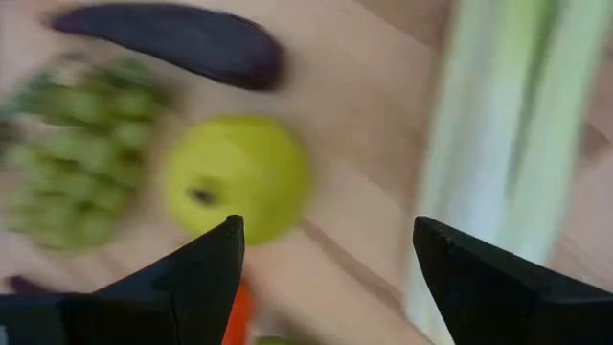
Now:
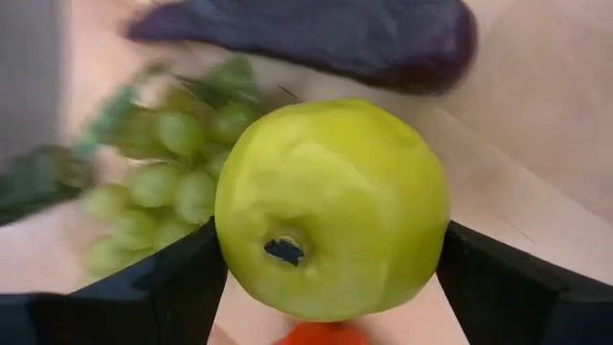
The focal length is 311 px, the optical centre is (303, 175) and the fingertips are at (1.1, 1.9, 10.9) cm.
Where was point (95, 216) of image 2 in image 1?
[17, 166]
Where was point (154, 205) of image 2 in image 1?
[67, 159]
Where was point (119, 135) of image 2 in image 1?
[38, 104]
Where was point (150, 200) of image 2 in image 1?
[64, 156]
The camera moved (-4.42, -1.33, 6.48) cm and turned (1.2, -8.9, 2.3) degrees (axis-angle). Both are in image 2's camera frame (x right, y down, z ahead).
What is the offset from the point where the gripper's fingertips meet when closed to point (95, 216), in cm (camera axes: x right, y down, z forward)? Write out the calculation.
In image 1: (17, 166)
Lens distortion: small
Corrected for the turn = (17, 166) rotated by (-1.2, 8.9, -2.3) degrees = (96, 182)
Parallax in y = 182 − 216 = -34 px
Pixels from centre = 182 − 175 = 7 px
Depth = (focal length × move down − pixels from centre × move ahead) ÷ parallax = (311 × (-1.33) − 7 × 6.48) ÷ (-34) = (-413.63 − 45.36) ÷ (-34) = -458.99 ÷ (-34) = 13.5 cm
Right of the camera = (x − centre x) × depth ÷ focal length = (95 − 303) × 13.5 ÷ 311 = -9.0 cm
Down from the camera = (y − centre y) × depth ÷ focal length = (216 − 175) × 13.5 ÷ 311 = 1.8 cm
Offset = (right, down, depth) − fingertips = (-9.0, 1.8, 13.5) − (1.1, 1.9, 10.9) = (-10.1, -0.1, 2.6) cm
Between the fingers? no
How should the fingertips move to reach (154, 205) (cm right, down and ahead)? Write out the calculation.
In image 1: (67, 159)
Lens distortion: small
Corrected for the turn = (67, 159) rotated by (-1.2, 8.9, -2.3) degrees = (135, 174)
Parallax in y = 174 − 205 = -31 px
Pixels from centre = 174 − 175 = -1 px
Depth = (focal length × move down − pixels from centre × move ahead) ÷ parallax = (311 × (-1.33) − (-1) × 6.48) ÷ (-31) = (-413.63 − (-6.48)) ÷ (-31) = -407.15 ÷ (-31) = 13.1 cm
Right of the camera = (x − centre x) × depth ÷ focal length = (154 − 303) × 13.1 ÷ 311 = -6.3 cm
Down from the camera = (y − centre y) × depth ÷ focal length = (205 − 175) × 13.1 ÷ 311 = 1.3 cm
Offset = (right, down, depth) − fingertips = (-6.3, 1.3, 13.1) − (1.1, 1.9, 10.9) = (-7.4, -0.6, 2.2) cm
Between the fingers? no
